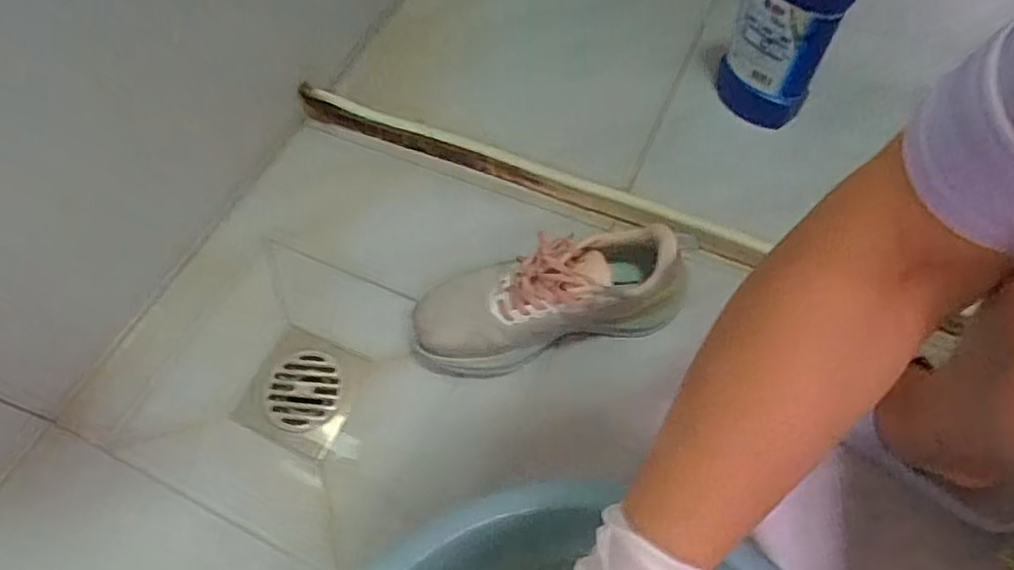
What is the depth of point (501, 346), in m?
0.518
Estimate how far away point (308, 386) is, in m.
0.577
